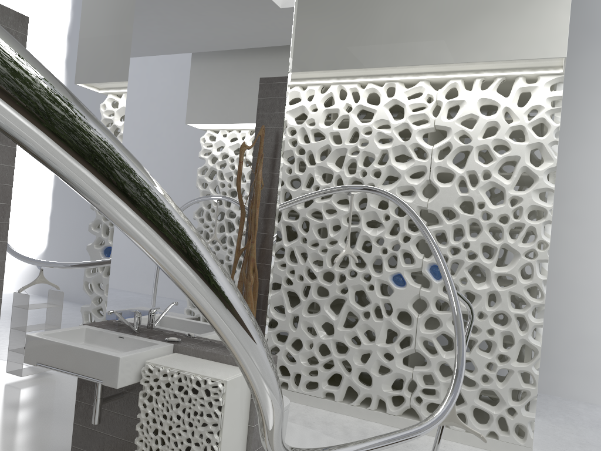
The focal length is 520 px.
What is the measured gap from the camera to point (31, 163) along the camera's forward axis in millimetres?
10145

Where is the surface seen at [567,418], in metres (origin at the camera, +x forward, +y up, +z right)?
(5.31, -1.97, 2.72)

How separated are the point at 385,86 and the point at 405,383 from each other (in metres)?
2.70

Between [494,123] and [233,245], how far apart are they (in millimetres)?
2761

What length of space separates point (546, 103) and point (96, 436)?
406 centimetres

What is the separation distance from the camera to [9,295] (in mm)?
9653

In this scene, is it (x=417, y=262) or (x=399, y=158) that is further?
(x=399, y=158)

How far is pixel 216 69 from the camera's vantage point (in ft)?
9.52

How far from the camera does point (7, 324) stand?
727 cm

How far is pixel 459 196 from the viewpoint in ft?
14.7

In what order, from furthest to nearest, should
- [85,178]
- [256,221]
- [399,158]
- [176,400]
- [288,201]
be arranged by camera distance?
[399,158], [288,201], [256,221], [176,400], [85,178]

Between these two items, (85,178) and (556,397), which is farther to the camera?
(556,397)

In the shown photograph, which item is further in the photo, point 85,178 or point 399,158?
point 399,158

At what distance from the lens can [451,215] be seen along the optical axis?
562cm

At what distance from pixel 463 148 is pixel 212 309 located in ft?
13.9

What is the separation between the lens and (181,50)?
302cm

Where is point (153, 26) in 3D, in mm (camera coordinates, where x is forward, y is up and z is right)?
(3111, 1191, -879)

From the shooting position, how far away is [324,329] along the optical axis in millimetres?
5573

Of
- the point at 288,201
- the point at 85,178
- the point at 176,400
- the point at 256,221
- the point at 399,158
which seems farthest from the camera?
the point at 399,158

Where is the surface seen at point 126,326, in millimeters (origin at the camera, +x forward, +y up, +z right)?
(3104, -604, -1038)

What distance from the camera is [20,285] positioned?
33.2 feet

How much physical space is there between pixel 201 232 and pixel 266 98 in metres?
0.81

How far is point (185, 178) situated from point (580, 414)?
4947 mm
